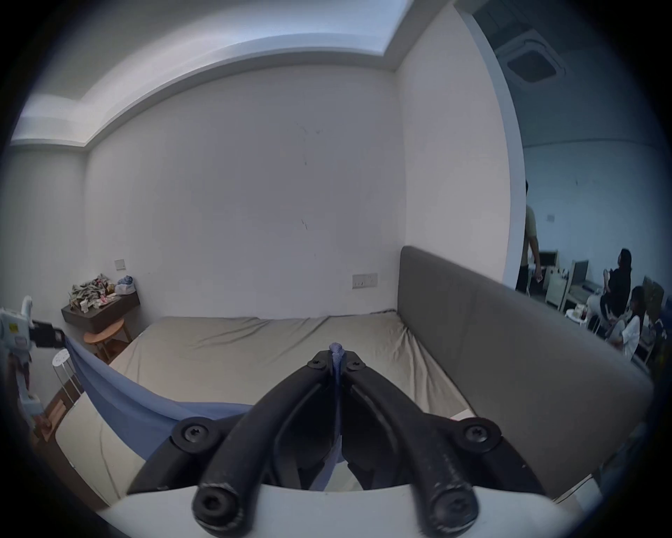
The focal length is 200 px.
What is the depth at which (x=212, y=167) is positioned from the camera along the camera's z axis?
3.458ft

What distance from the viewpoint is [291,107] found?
0.997 m

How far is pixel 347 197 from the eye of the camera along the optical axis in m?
1.205

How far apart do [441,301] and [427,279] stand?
0.159m

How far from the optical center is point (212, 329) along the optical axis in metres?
1.154

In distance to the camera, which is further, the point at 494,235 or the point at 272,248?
the point at 272,248

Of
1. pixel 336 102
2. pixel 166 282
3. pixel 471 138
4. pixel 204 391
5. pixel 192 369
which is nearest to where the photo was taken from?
pixel 471 138

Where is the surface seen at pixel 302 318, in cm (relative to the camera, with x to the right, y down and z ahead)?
(-23.4, 34.3, 134.9)

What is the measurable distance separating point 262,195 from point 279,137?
401mm

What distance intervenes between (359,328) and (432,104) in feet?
4.400

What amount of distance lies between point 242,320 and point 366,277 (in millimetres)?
932

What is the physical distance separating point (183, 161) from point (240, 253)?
32.63 inches

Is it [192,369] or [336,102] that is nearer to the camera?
[192,369]

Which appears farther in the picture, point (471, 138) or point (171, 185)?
point (171, 185)

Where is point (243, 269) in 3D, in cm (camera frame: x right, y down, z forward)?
(-63.2, 0.1, 126.5)

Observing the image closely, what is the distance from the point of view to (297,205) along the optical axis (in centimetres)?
119.0

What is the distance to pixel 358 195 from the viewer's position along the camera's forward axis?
120.9cm

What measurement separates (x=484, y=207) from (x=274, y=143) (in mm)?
1201

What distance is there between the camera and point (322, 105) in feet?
3.320

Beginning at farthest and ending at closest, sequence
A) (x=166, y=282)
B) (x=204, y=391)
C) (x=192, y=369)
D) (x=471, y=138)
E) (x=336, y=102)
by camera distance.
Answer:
(x=166, y=282), (x=336, y=102), (x=192, y=369), (x=204, y=391), (x=471, y=138)

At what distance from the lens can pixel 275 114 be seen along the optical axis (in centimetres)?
100.2

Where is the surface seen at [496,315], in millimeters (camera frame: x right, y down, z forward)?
(506, 144, 486)

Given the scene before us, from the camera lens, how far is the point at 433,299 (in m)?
0.885
